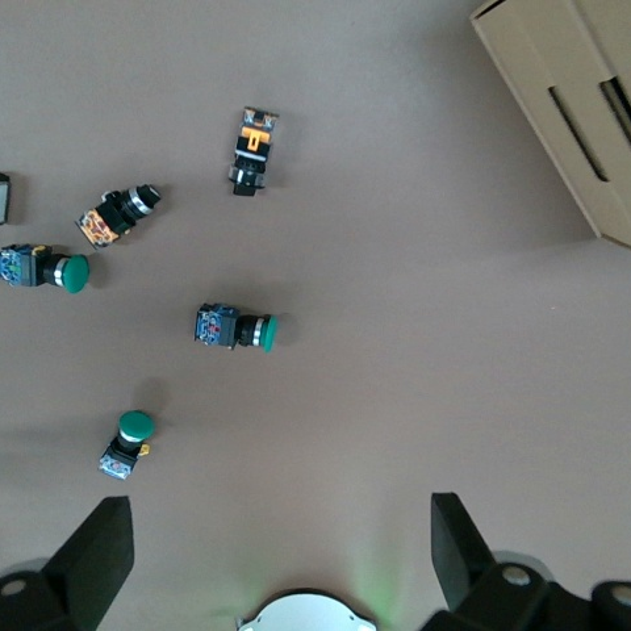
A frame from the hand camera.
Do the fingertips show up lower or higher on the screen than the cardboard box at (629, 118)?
The fingertips are lower in the photo.
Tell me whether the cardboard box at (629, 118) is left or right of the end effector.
I'm going with right.
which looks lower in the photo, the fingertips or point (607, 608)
Point (607, 608) is lower in the photo.
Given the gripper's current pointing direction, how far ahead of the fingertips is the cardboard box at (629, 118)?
Approximately 16.2 centimeters.
